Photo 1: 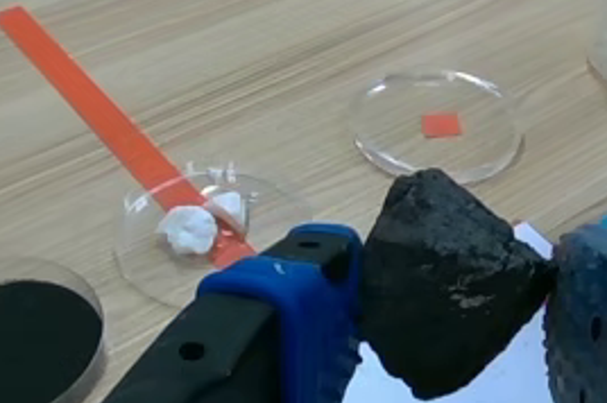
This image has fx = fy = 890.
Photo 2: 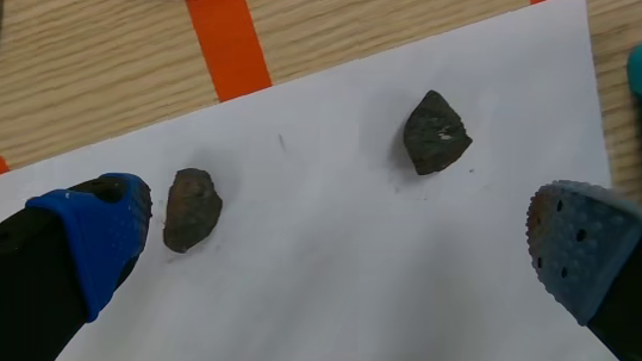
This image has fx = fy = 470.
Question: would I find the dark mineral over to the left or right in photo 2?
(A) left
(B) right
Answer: B

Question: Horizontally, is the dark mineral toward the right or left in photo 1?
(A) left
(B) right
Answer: B

